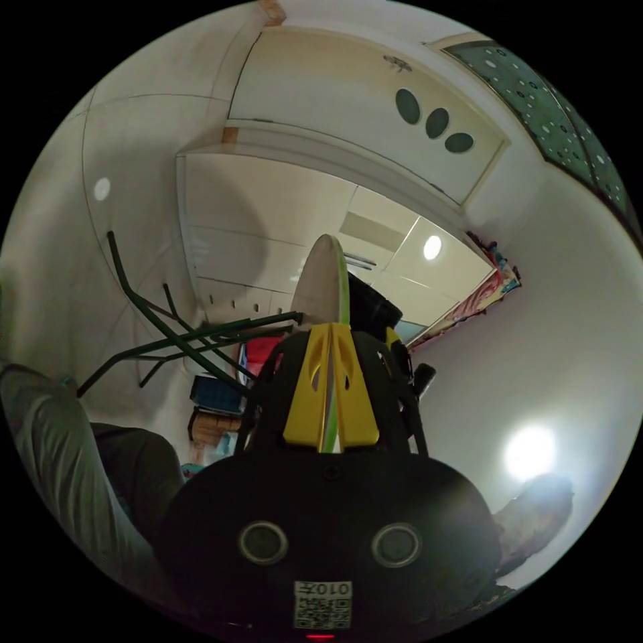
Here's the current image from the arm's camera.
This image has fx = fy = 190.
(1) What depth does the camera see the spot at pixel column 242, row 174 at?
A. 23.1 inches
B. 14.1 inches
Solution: A
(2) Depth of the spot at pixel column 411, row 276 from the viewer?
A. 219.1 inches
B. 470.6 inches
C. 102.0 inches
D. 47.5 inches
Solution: D
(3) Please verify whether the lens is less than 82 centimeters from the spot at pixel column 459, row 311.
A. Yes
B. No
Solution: B
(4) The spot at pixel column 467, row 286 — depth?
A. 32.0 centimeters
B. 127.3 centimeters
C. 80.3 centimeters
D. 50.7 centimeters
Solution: B
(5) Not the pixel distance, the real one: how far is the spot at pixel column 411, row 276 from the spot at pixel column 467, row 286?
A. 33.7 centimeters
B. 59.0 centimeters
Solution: B
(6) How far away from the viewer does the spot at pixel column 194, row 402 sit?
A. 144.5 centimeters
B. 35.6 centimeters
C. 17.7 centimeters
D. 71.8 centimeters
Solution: A
